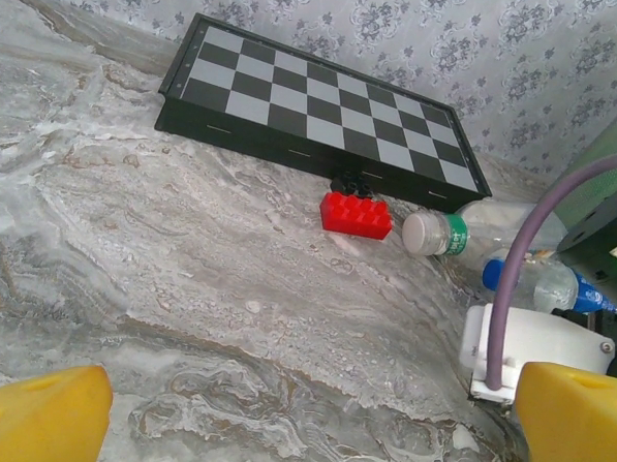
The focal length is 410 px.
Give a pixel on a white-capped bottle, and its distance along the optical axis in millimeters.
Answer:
[476, 232], 385 millimeters

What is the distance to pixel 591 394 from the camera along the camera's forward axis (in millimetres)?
72

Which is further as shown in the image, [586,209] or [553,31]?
[553,31]

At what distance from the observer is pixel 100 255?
0.279 m

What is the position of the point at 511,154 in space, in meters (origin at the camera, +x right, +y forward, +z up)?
(0.325, 0.651, 0.123)

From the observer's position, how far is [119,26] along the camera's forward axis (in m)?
0.473

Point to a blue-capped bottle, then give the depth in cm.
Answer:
(544,282), 37.6 cm

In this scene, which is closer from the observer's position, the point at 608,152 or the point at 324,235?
the point at 324,235

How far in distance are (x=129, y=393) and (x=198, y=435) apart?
47mm

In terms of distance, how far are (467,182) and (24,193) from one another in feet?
1.351

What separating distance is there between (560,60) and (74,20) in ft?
1.989

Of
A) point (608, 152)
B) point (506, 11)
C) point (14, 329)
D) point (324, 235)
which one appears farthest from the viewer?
point (506, 11)

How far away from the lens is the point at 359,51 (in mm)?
537

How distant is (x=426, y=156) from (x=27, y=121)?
38.2 centimetres

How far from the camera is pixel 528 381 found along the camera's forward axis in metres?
0.088

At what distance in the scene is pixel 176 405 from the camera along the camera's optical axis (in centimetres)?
23.5

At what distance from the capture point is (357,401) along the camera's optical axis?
0.913ft

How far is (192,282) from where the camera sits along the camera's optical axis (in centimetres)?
29.2

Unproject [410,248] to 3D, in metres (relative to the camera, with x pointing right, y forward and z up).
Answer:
(0.098, 0.390, -0.017)
